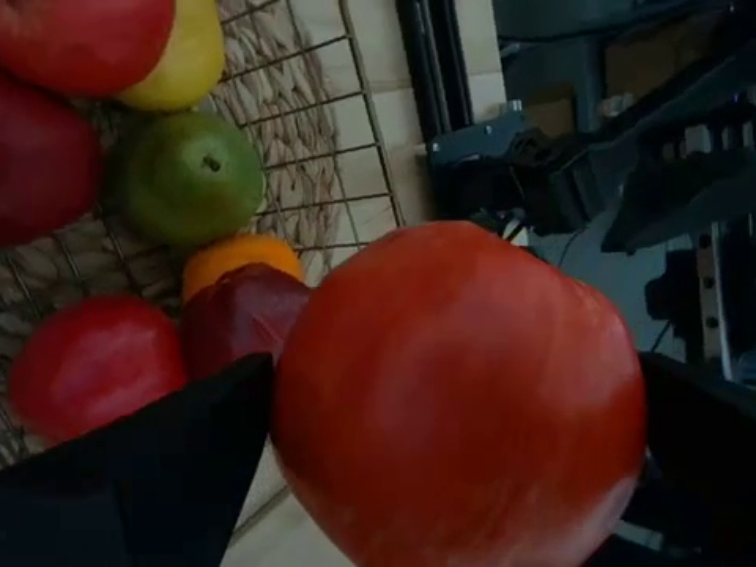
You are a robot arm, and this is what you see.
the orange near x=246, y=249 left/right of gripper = left
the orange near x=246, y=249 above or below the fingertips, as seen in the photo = above
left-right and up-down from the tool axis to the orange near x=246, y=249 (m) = left 0.109 / down 0.026
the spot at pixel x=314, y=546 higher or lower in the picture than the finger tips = lower
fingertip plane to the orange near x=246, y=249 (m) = 0.195
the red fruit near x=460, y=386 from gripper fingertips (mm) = 31
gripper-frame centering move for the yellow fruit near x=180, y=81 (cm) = left 13.2 / up 6.7
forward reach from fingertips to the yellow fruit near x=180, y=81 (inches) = 7.4
